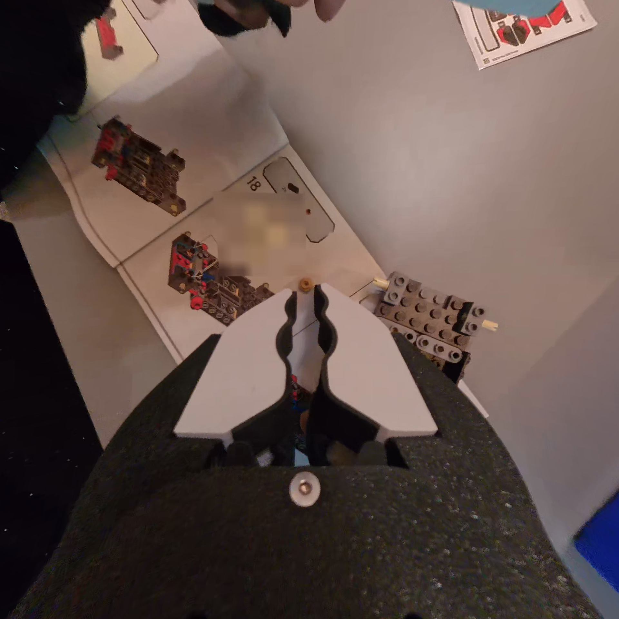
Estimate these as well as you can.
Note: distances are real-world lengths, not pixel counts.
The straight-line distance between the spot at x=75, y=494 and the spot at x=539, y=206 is 0.32m.
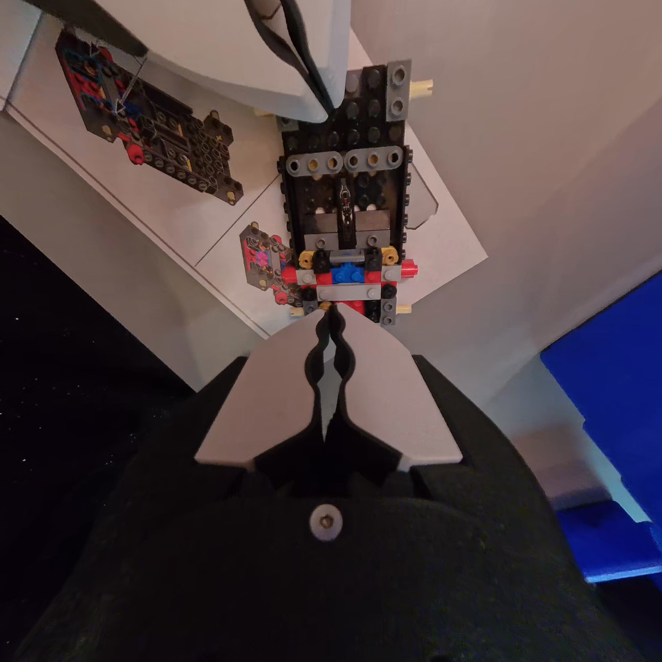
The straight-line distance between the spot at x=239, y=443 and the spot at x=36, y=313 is 0.20m.
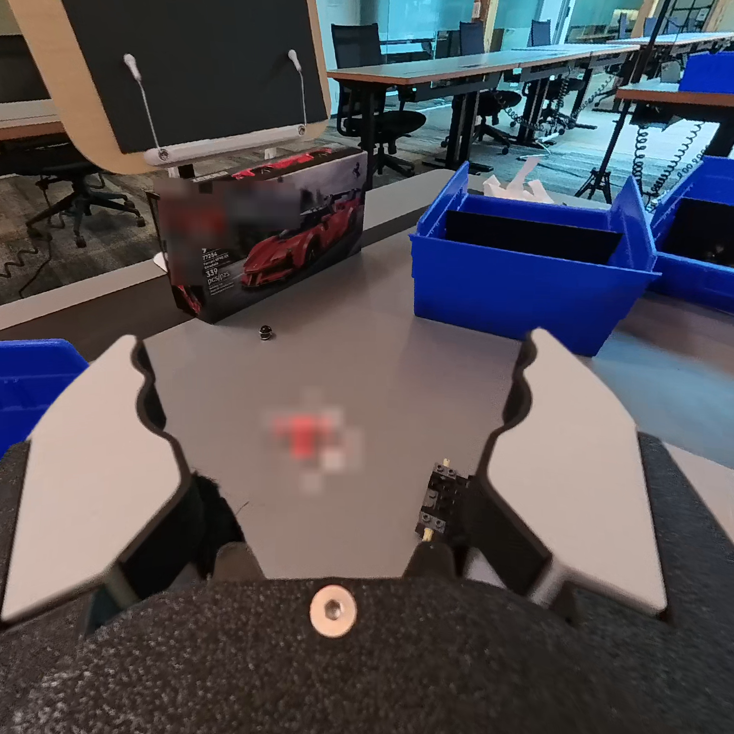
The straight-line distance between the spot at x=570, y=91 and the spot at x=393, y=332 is 5.19m.
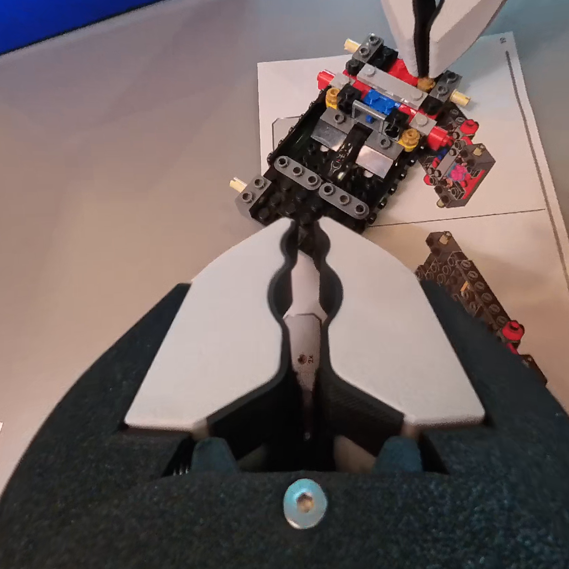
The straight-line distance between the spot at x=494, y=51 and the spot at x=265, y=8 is 0.12m.
